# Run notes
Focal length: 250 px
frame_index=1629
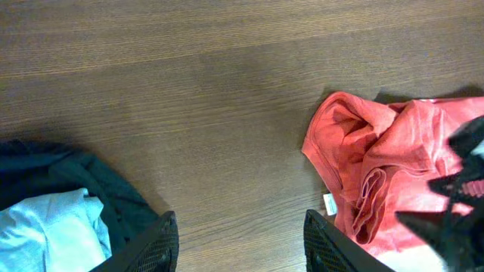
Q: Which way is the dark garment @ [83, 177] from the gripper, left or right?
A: Left.
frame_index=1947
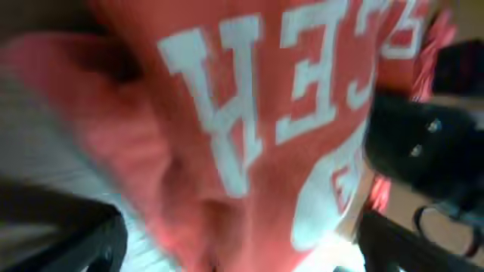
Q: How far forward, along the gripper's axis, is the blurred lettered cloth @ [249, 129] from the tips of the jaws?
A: Around 0.3 inches.
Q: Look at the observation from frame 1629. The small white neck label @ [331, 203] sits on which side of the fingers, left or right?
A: Right.
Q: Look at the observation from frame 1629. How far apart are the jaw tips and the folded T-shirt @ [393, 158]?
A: Around 13.6 inches.
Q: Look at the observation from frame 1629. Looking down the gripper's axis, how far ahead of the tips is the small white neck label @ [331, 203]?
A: Around 8.8 inches.
